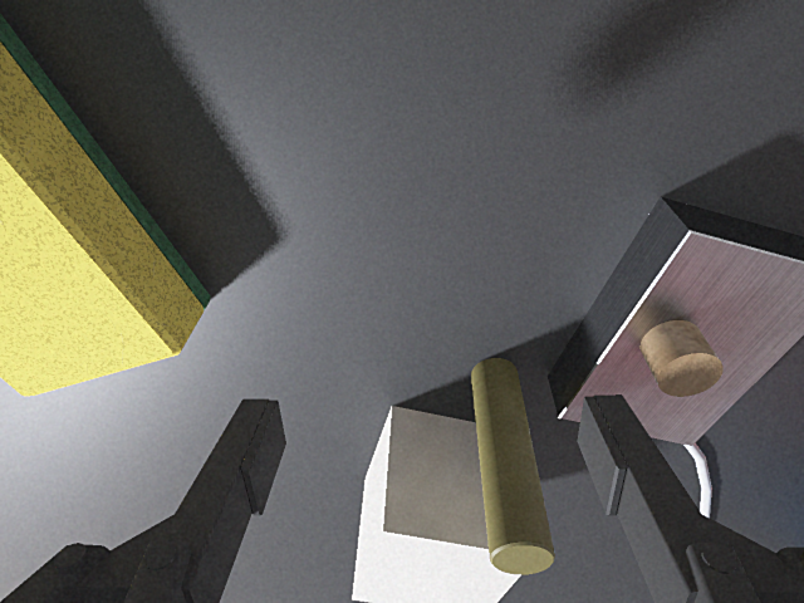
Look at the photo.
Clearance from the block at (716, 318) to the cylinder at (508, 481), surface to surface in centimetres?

around 1.2 centimeters

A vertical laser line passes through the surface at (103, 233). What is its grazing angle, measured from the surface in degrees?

around 0°

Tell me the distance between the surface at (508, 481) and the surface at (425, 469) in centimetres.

around 5.0 centimeters

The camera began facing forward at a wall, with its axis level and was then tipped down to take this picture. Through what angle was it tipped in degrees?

around 53°

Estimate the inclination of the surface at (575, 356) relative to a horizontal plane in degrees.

around 90°

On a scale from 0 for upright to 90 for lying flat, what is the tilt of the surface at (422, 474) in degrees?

around 0°

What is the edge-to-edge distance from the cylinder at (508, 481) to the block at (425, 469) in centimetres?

around 2.2 centimeters

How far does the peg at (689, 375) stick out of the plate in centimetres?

around 1.5 centimeters

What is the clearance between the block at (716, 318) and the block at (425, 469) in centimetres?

around 3.6 centimeters

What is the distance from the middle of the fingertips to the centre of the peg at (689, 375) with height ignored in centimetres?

around 7.9 centimeters

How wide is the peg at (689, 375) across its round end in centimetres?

around 1.8 centimeters

